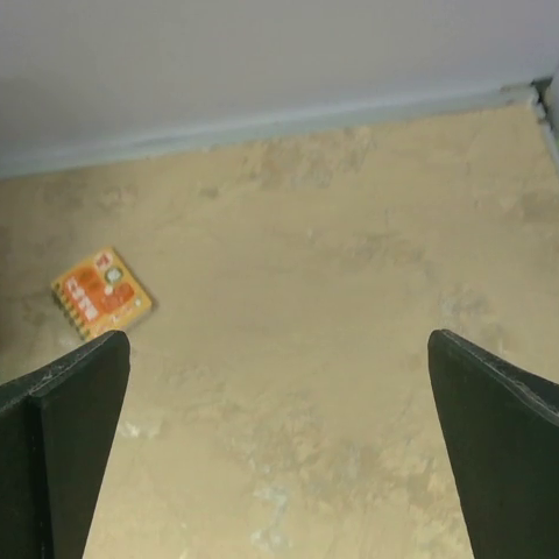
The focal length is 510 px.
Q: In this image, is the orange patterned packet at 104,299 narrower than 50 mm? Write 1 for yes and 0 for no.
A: 0
